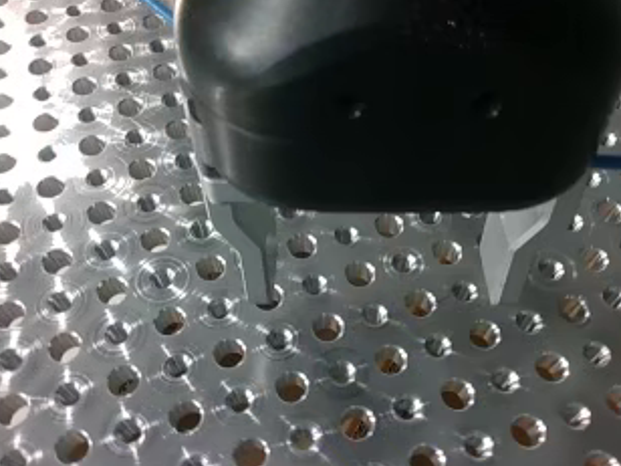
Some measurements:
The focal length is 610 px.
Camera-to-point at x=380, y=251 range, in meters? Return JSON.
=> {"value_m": 0.189}
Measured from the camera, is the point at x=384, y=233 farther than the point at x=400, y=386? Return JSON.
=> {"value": true}
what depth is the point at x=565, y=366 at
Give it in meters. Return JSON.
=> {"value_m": 0.168}
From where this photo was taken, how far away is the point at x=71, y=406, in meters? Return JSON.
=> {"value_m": 0.164}
